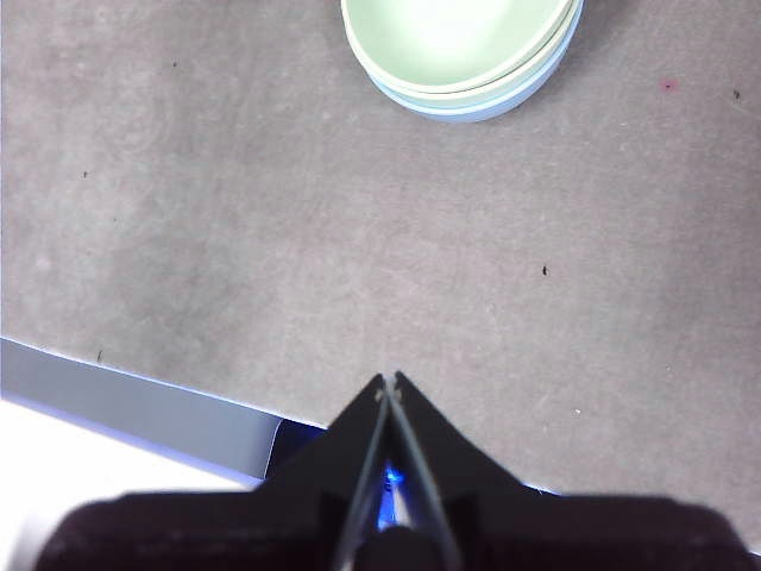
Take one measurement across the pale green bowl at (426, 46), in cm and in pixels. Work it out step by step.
Physical size ≈ 10.6 cm
Opposite edges: (351, 46), (542, 46)
Size in the image = 542 - 351 = 191 px
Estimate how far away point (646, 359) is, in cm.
31.1
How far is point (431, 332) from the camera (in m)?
0.352
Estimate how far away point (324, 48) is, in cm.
40.7
